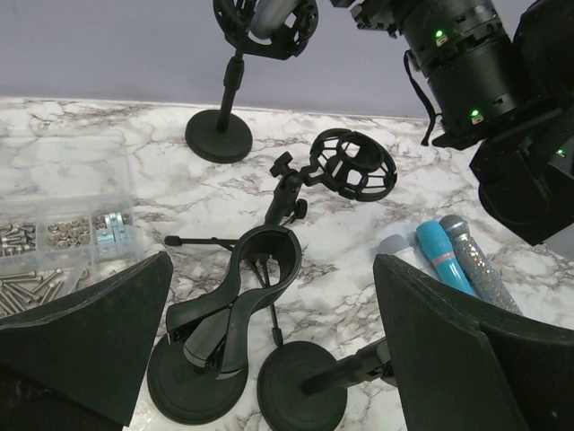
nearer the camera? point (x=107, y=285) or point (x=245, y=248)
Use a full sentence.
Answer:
In the depth comparison of point (x=107, y=285) and point (x=245, y=248), the closer one is point (x=107, y=285).
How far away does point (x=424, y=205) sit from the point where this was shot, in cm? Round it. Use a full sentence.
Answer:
Point (x=424, y=205) is at a depth of 66 centimetres.
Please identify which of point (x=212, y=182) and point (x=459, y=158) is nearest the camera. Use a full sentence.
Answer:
Checking point (x=212, y=182) against point (x=459, y=158), the one with less depth is point (x=212, y=182).
